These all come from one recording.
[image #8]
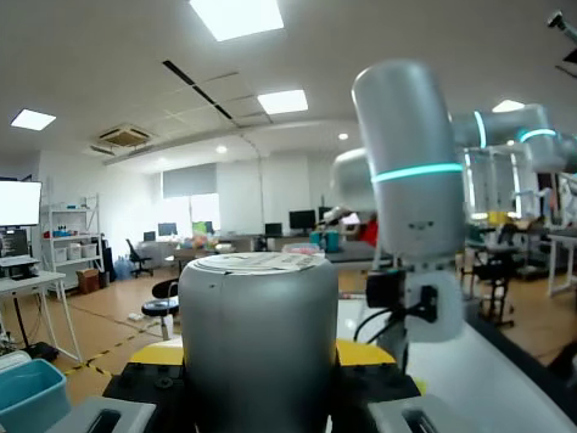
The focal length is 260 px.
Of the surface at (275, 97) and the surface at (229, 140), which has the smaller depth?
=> The surface at (275, 97)
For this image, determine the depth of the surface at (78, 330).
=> 1.82 meters
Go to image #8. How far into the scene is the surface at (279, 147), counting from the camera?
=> 4.91 meters
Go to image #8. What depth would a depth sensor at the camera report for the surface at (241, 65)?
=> 2.33 meters
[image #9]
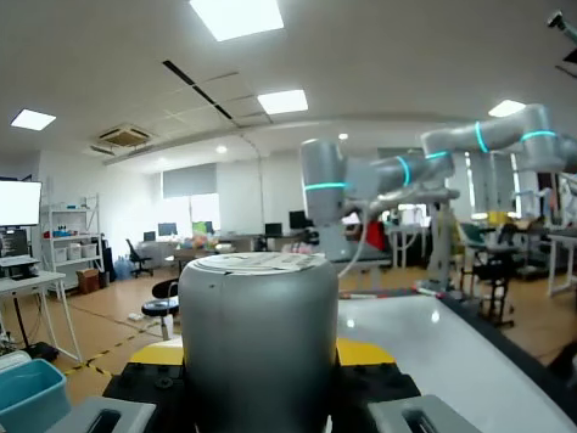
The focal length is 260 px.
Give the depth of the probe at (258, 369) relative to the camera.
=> 0.06 meters
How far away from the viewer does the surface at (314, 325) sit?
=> 0.07 meters
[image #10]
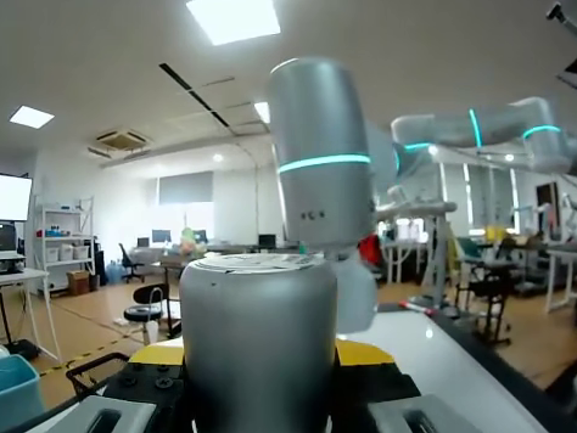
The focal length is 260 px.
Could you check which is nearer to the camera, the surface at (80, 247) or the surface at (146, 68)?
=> The surface at (146, 68)
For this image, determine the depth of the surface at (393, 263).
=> 4.38 meters
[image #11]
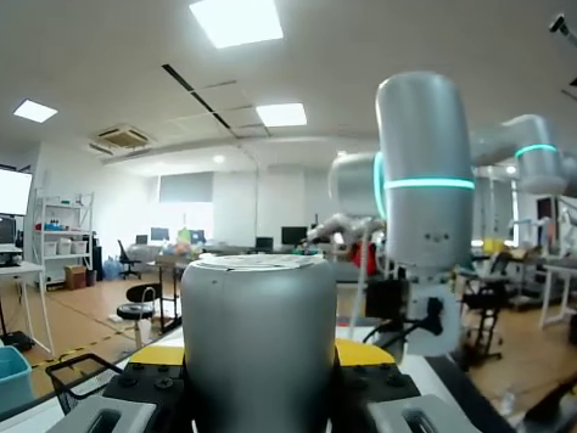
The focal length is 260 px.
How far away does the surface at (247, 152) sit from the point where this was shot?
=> 4.51 meters
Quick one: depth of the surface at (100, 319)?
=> 2.15 meters
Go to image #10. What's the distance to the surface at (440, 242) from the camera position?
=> 2.02 meters
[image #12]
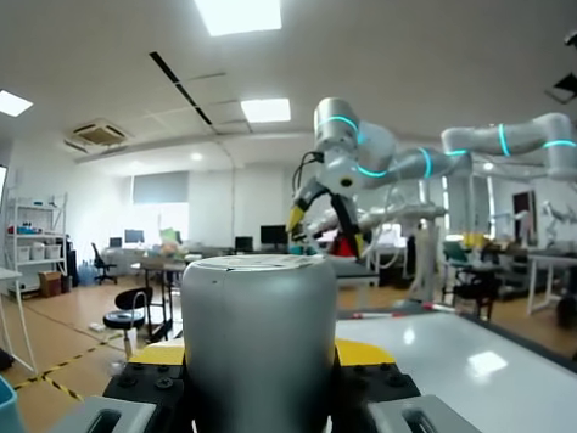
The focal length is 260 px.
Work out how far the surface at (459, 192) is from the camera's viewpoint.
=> 4.54 meters
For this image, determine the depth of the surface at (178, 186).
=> 4.79 meters
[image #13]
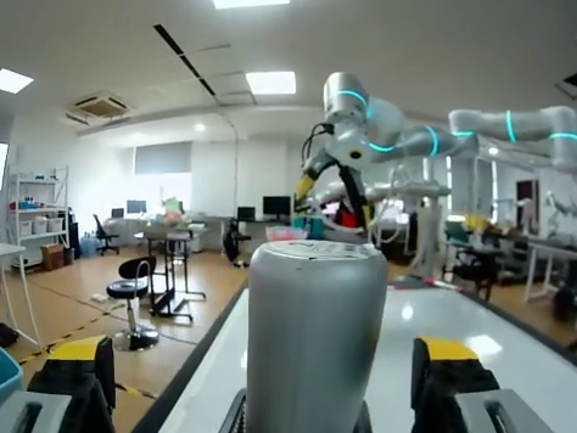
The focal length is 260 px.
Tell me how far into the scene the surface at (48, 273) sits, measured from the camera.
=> 2.44 meters
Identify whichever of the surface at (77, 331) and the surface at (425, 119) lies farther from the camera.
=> The surface at (425, 119)
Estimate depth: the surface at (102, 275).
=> 2.84 meters
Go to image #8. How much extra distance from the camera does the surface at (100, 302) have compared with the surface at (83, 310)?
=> 0.41 meters
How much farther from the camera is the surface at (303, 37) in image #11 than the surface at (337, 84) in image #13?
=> 1.26 meters
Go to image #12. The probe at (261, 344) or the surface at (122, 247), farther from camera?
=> The surface at (122, 247)
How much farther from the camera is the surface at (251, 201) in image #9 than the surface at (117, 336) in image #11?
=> 3.18 meters
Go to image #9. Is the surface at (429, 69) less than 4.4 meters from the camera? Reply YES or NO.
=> YES
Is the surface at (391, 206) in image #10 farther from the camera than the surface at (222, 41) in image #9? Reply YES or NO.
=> NO
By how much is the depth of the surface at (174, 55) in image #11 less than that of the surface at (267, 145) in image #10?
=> 2.58 meters
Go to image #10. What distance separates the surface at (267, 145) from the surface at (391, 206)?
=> 3.30 meters
